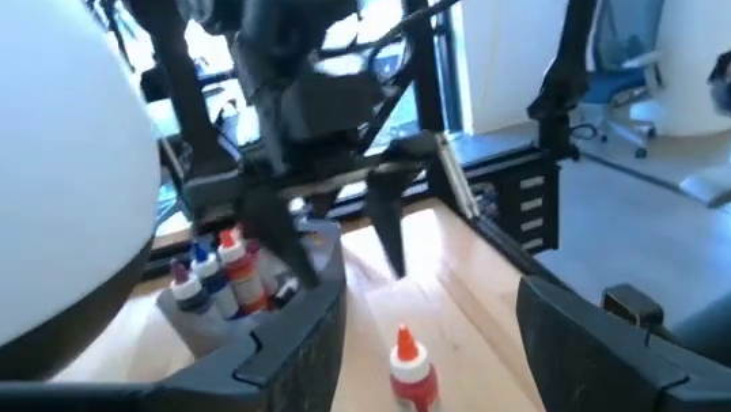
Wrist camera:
distance from the spot at pixel column 707, row 284 to the blue chair @ column 631, row 45 is roughly 1997 mm
The camera is separated from the blue chair @ column 631, row 45 by 2921 mm.
The range offset of the spot at pixel column 144, row 293 beyond the spot at pixel column 10, row 155 is 568 mm.
The estimated depth of the spot at pixel column 364, row 163 from the camera is 320 mm.
